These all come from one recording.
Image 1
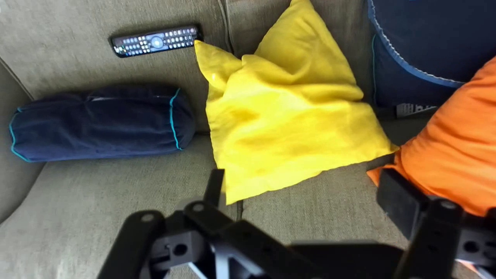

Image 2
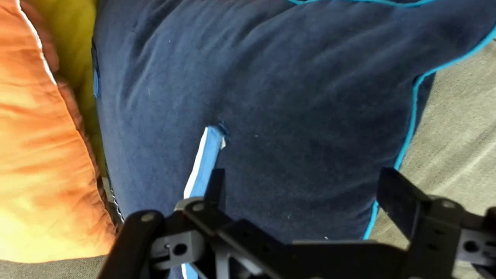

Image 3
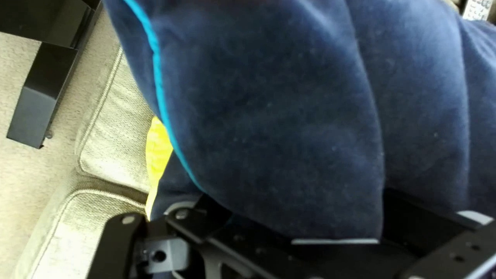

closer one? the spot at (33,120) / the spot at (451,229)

the spot at (451,229)

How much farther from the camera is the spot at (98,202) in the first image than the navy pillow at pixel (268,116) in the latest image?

603 millimeters

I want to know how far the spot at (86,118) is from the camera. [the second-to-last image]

396 millimeters

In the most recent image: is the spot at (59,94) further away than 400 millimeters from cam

yes

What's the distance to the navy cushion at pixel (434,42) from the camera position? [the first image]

502 millimeters

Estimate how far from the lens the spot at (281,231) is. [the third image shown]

94 millimeters

